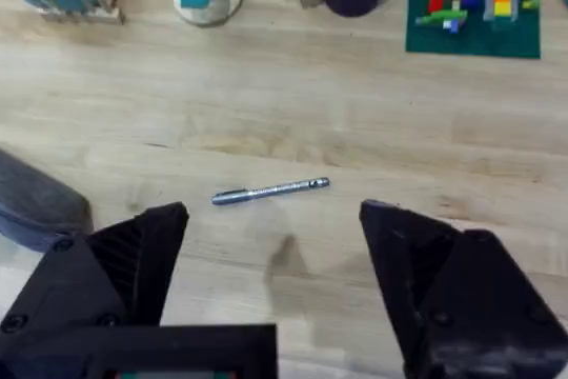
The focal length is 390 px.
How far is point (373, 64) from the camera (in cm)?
49.3
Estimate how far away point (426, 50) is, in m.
0.489
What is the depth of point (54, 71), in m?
0.544
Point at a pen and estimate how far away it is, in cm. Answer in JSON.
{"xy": [271, 192], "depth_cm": 46.1}
